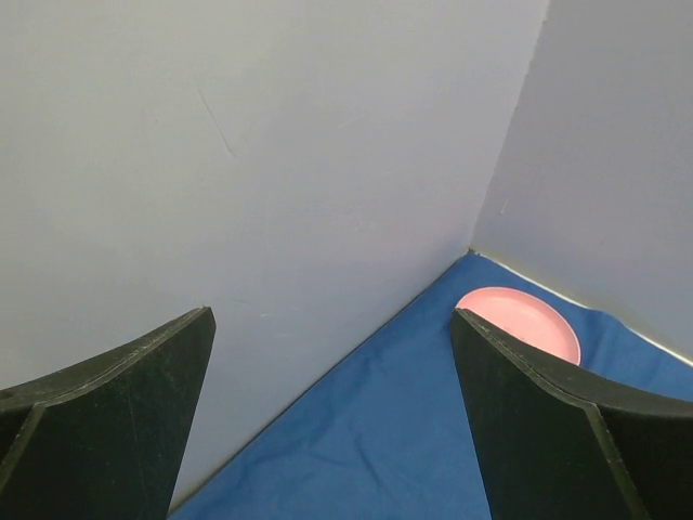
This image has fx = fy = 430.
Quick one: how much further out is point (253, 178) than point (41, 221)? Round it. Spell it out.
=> Eleven centimetres.
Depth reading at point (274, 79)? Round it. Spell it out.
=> Thirty centimetres.
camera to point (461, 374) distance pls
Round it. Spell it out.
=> Fourteen centimetres.
